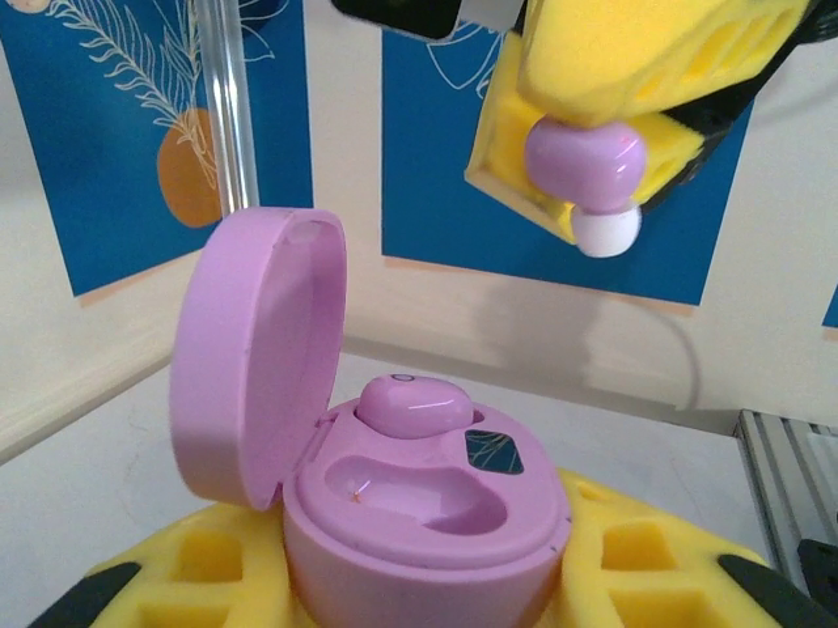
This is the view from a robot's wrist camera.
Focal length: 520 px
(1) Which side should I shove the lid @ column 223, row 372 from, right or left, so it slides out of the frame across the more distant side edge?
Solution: left
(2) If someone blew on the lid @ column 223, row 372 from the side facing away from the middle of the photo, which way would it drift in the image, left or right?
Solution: right
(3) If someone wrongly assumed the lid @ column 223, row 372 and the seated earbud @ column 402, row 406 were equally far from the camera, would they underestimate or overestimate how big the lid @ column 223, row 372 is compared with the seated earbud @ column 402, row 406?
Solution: overestimate
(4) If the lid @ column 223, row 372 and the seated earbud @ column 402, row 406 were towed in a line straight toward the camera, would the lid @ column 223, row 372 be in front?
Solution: yes
